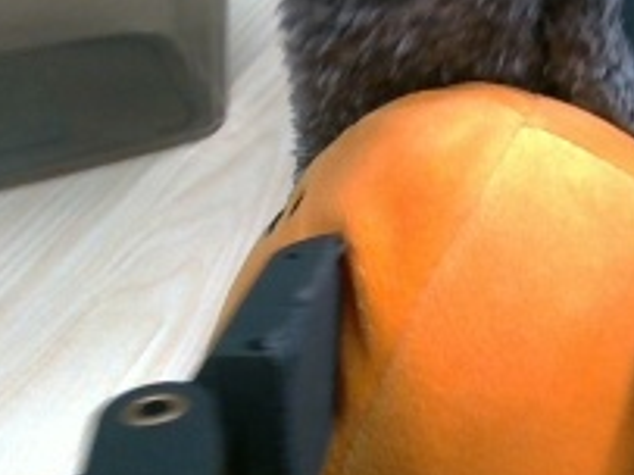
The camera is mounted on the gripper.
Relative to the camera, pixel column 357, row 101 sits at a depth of thirteen centimetres.
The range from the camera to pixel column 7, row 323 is twenty-six centimetres.
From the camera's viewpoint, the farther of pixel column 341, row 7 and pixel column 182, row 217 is pixel column 182, row 217.
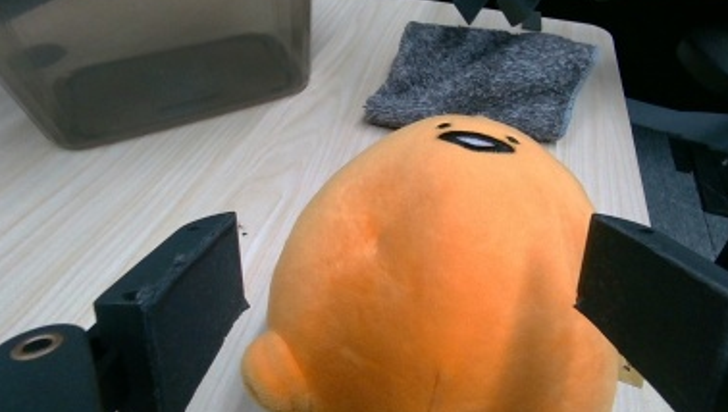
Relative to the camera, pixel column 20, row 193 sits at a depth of twenty-seven centimetres.
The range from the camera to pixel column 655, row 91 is one hundred twelve centimetres.
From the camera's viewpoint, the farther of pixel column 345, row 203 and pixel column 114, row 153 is pixel column 114, row 153.
